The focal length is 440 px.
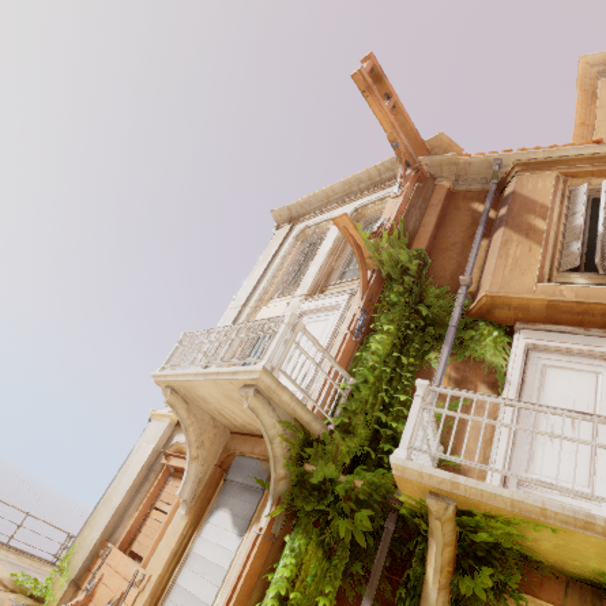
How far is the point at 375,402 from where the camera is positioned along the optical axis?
7655mm

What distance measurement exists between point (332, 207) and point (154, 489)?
9594 millimetres

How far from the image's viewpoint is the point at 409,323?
28.8ft

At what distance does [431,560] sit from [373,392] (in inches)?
114

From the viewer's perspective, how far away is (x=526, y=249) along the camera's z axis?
28.2 feet

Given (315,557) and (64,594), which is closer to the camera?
(315,557)

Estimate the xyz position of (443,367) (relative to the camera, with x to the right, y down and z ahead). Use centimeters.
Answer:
(236, 112, 773)

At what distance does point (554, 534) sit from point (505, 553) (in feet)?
3.18

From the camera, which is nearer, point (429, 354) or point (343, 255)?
point (429, 354)

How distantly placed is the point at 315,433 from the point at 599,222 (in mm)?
6419

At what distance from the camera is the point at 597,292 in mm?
7528

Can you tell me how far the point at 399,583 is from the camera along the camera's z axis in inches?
232

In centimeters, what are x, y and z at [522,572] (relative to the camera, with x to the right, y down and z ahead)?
(250, 313, 521)

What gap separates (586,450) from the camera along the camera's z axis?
6.37 m

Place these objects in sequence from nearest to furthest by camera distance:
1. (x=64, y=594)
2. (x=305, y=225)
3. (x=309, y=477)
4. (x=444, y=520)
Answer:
(x=444, y=520)
(x=309, y=477)
(x=64, y=594)
(x=305, y=225)

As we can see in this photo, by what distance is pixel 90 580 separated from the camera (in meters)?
8.37

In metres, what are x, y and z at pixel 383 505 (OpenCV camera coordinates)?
(1.12, 2.91, 6.27)

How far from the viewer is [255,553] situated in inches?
242

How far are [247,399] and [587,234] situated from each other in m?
7.20

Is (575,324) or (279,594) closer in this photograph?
(279,594)

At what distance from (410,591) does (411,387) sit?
3.24 m

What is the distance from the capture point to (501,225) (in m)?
9.38

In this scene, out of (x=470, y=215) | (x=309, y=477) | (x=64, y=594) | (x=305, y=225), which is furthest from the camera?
(x=305, y=225)
